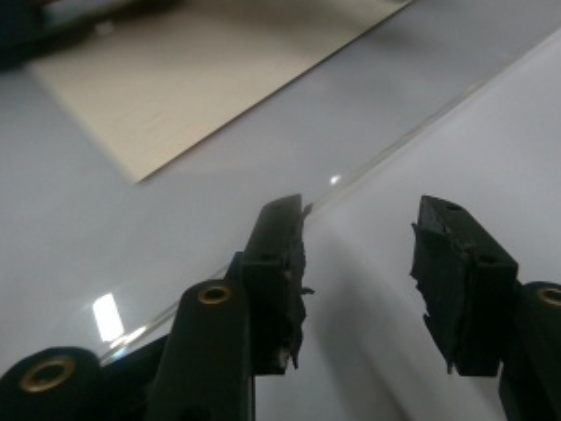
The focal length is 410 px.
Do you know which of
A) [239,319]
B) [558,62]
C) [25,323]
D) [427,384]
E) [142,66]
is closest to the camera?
[239,319]

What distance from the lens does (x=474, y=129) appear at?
150mm

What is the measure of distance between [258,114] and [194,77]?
0.143 ft

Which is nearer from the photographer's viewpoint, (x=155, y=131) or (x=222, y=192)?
(x=222, y=192)

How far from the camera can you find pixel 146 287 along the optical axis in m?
0.135

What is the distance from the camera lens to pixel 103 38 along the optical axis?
0.226 meters

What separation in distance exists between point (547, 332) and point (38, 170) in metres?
0.185

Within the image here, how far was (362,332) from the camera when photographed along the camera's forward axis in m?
0.114

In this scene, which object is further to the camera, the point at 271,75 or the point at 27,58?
the point at 27,58

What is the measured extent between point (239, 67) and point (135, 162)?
67mm

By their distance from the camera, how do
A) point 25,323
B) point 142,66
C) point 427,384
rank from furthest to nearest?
point 142,66
point 25,323
point 427,384

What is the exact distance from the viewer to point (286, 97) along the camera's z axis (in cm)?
17.8

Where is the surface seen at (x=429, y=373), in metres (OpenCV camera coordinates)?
(0.040, 0.044, 0.105)

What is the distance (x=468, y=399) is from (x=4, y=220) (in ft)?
0.555

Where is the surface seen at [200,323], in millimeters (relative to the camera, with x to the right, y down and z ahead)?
(-12, 18, 65)

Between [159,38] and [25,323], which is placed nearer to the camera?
[25,323]

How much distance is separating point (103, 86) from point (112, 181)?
0.062m

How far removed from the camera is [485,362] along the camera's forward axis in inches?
2.70

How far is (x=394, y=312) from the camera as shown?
116mm

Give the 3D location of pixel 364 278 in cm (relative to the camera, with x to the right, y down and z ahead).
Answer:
(2.6, 2.1, 12.4)

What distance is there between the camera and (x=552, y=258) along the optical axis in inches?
4.57

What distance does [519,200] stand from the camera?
129 millimetres

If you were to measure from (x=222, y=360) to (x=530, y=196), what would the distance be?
120 mm
